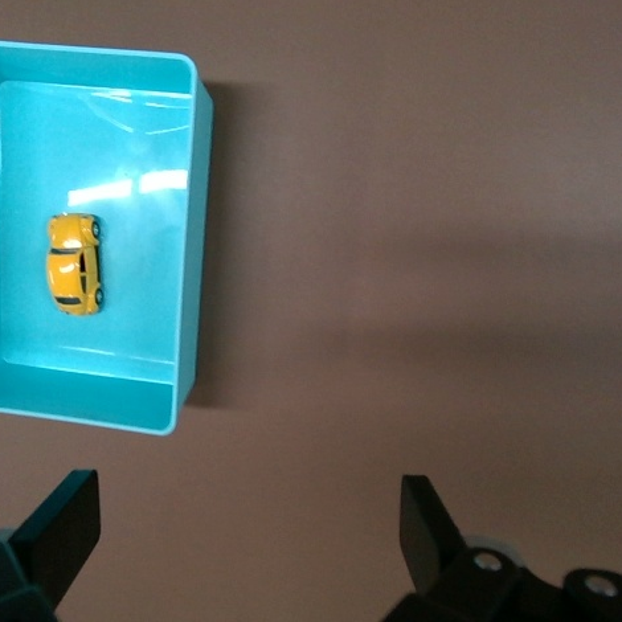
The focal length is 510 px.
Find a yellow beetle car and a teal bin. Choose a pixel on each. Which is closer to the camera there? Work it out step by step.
Yellow beetle car: at (74, 264), depth ≈ 50.7 cm
Teal bin: at (189, 238), depth ≈ 45.1 cm
Depths: 45.1 < 50.7
Closer to the camera: teal bin
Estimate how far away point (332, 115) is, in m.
0.49
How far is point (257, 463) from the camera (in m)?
0.56
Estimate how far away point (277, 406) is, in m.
0.55
